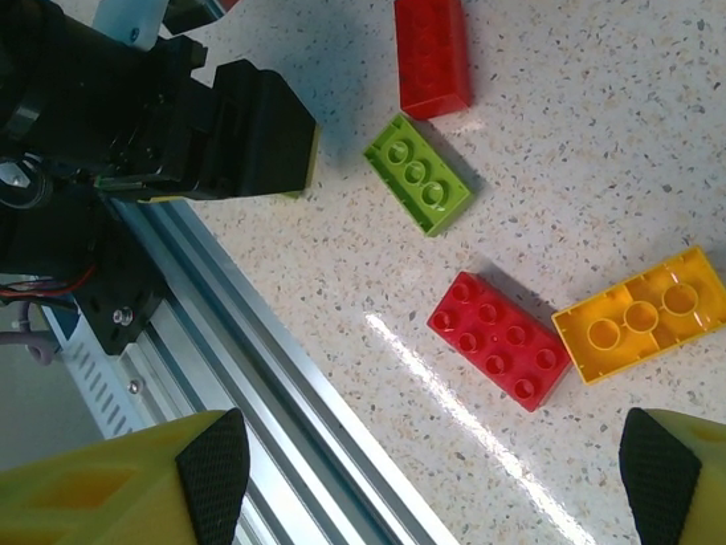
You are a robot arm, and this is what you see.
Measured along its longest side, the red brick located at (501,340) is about 65 millimeters.
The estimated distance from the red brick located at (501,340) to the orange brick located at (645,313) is 61 millimeters.
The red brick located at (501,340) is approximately 33 millimeters in width.
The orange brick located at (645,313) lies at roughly 205 millimeters from the camera.
